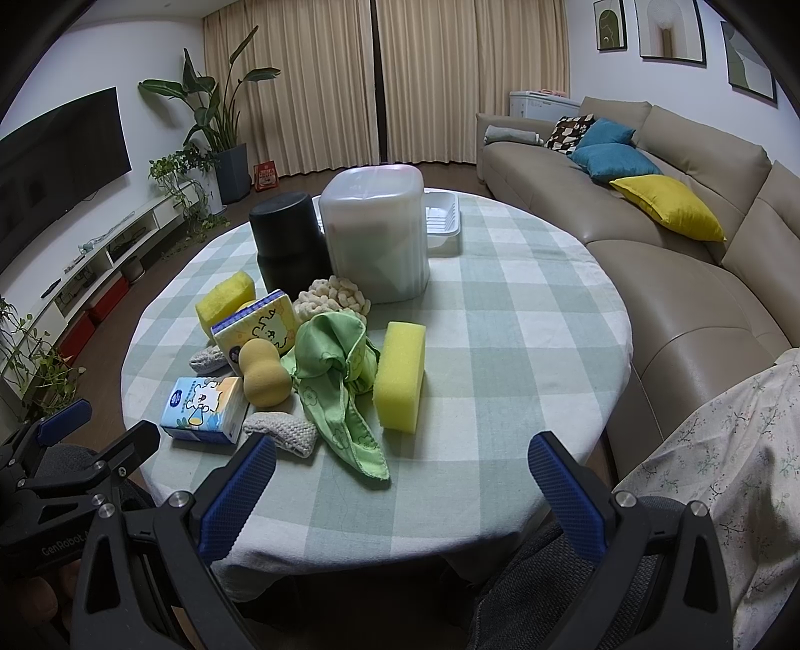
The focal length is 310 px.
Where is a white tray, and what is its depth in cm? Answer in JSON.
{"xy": [445, 199], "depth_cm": 48.4}
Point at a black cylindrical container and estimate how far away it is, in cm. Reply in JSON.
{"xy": [290, 242], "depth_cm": 27.0}
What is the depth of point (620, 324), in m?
0.269
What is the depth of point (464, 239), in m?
0.412
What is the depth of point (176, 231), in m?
1.895
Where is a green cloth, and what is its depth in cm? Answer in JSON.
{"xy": [331, 362], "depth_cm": 19.1}
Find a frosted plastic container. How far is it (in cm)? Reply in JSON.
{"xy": [370, 208], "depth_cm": 23.3}
